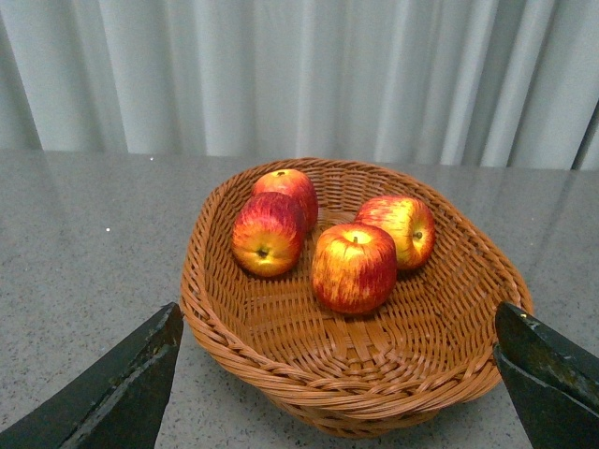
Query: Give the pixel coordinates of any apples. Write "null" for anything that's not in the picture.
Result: x=354, y=268
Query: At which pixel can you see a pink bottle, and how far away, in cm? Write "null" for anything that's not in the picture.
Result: null
